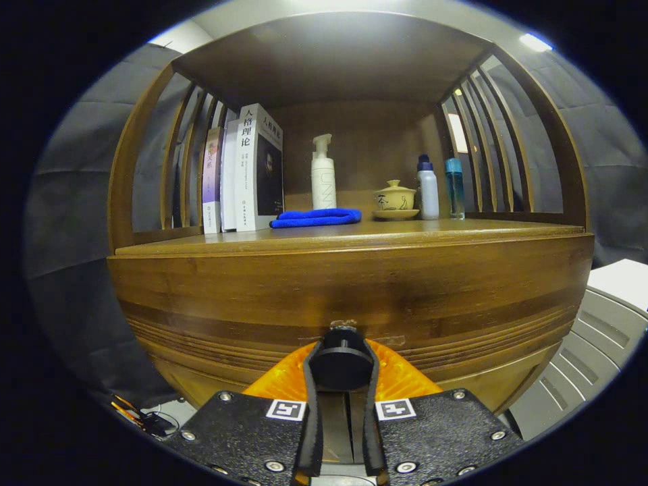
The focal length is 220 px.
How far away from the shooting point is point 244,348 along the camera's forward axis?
16.0cm

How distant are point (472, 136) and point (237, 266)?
1.595 ft

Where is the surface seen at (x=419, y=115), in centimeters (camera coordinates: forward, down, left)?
(43.1, -37.4, -23.0)

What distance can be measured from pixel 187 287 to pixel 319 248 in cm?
12.2

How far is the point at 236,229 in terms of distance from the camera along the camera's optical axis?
34.9 centimetres

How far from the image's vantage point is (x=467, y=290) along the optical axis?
136 mm

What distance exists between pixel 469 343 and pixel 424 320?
5.6cm

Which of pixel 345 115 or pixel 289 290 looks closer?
pixel 289 290

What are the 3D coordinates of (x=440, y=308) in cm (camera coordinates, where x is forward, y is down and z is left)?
(14.1, 5.5, -8.5)

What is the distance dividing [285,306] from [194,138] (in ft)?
1.23

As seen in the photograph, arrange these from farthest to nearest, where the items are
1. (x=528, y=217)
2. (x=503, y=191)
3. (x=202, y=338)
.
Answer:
(x=503, y=191) > (x=528, y=217) > (x=202, y=338)

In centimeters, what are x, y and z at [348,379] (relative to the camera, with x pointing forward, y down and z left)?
(10.6, 9.2, -1.3)

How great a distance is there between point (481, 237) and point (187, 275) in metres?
0.23

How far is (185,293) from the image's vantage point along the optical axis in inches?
6.38

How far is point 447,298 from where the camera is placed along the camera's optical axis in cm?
13.9

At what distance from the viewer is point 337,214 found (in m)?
0.34

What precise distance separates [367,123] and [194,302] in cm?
53.0

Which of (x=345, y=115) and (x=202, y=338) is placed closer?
(x=202, y=338)

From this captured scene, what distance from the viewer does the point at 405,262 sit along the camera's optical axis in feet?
0.46

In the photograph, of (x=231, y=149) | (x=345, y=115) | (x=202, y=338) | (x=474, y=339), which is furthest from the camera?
(x=345, y=115)

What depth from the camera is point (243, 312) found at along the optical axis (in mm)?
157

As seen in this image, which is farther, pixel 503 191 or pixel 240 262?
pixel 503 191

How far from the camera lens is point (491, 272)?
0.433 ft
